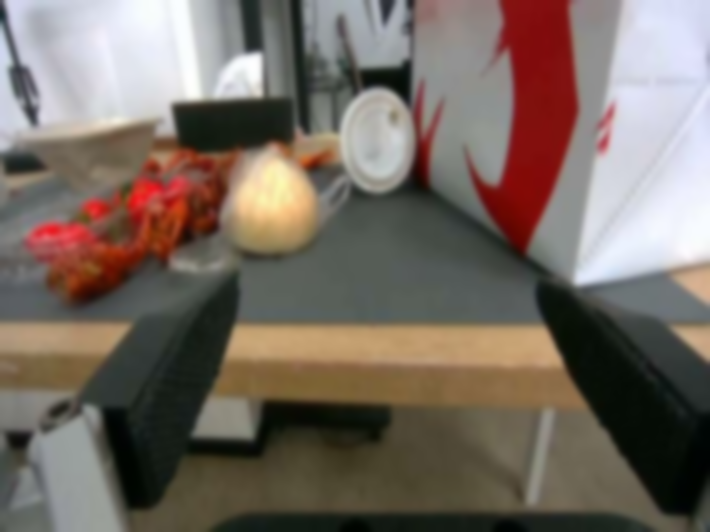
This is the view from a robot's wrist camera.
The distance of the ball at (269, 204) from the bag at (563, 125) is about twenty-two centimetres.
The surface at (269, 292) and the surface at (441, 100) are twenty-three centimetres apart.
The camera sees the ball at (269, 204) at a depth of thirty centimetres.
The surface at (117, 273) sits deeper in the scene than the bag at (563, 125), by five centimetres.
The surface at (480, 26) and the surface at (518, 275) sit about sixteen centimetres from each other.
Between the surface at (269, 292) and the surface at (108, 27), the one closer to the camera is the surface at (269, 292).
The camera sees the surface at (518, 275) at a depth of twenty-six centimetres.
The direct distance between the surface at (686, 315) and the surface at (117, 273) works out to thirty-nine centimetres.
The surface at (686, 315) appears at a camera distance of twenty-one centimetres.
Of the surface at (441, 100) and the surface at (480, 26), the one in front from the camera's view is the surface at (480, 26).
